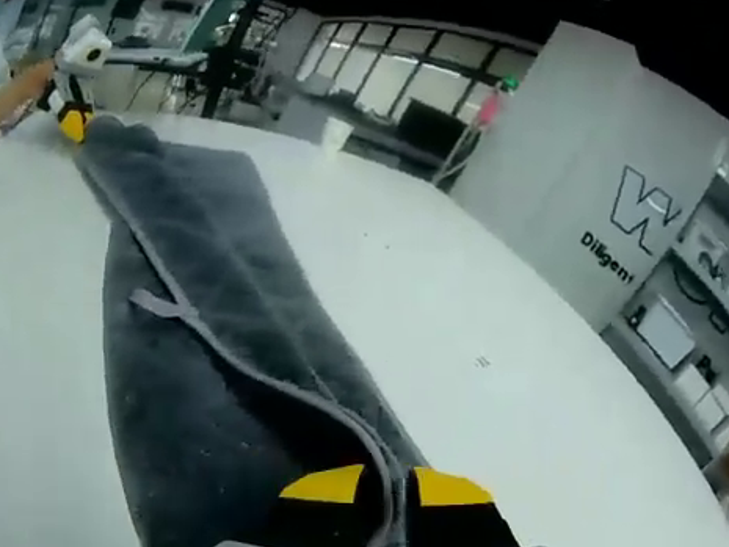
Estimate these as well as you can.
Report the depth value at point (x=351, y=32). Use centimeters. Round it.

around 484 centimeters

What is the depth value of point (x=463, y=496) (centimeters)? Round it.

around 7 centimeters

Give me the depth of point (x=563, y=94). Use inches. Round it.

around 79 inches

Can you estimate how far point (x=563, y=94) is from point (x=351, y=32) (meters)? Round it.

around 4.45 meters

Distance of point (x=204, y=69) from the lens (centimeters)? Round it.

around 56 centimeters

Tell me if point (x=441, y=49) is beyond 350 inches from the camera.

no

